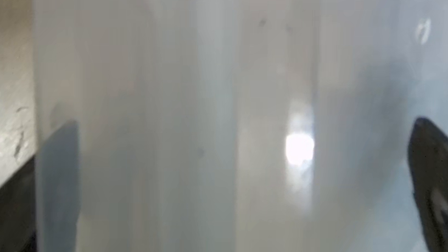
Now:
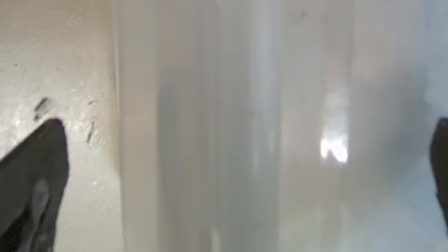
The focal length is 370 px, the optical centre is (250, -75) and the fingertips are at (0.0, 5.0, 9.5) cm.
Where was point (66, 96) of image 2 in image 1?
out of view
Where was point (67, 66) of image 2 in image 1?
out of view
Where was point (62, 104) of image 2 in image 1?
out of view
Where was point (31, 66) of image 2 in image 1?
out of view
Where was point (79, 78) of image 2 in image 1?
[5, 80]
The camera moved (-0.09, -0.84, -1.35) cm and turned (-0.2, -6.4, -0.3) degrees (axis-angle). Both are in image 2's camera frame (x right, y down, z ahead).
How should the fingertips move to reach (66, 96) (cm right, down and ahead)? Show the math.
In image 1: out of view, so can't triangulate
Depth ~ 14.3 cm
Right of the camera ~ -7.1 cm
Down from the camera ~ 6.2 cm
Offset = (right, down, depth) - fingertips = (-7.1, 6.2, 14.3) - (0.0, 5.0, 9.5) = (-7.1, 1.2, 4.8) cm
Would the fingertips close on that exact spot? no
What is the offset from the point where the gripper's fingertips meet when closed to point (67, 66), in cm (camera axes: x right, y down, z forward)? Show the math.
In image 1: out of view, so can't triangulate
Depth ~ 14.3 cm
Right of the camera ~ -7.1 cm
Down from the camera ~ 5.1 cm
Offset = (right, down, depth) - fingertips = (-7.1, 5.1, 14.3) - (0.0, 5.0, 9.5) = (-7.1, 0.1, 4.8) cm
Would the fingertips close on that exact spot? no
